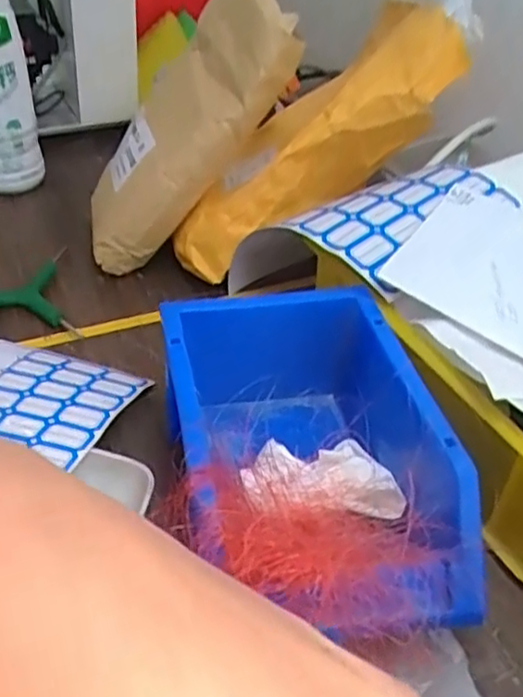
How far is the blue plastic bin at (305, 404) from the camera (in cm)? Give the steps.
Edges: (161, 305), (481, 620)
True span: about 22.6 cm
Span in the image = sqrt((481 - 161)^2 + (620 - 305)^2) = 449 px
Focal length: about 670 px
Distance = focal length * true span / span in the image = 670 * 22.6 / 449 = 33.7 cm
